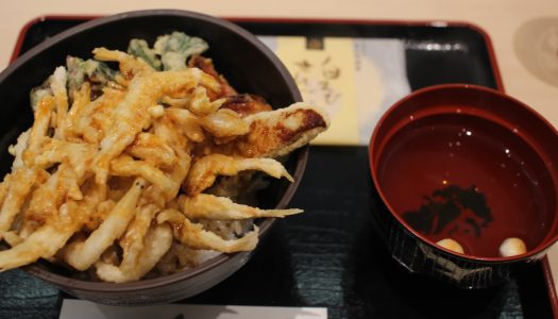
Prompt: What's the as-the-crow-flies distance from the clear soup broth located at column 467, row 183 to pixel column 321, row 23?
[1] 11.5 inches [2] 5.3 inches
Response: [2] 5.3 inches

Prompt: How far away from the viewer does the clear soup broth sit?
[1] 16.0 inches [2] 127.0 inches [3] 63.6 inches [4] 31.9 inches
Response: [1] 16.0 inches

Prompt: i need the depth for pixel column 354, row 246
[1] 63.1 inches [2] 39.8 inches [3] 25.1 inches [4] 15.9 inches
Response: [4] 15.9 inches

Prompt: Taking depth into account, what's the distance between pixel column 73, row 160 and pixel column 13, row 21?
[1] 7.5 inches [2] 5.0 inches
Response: [1] 7.5 inches

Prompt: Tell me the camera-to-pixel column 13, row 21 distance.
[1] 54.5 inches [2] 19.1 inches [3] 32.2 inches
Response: [2] 19.1 inches

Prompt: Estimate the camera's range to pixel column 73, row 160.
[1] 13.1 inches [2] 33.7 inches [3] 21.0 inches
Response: [1] 13.1 inches

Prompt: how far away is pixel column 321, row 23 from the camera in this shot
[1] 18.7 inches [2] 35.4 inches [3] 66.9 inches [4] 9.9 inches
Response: [1] 18.7 inches

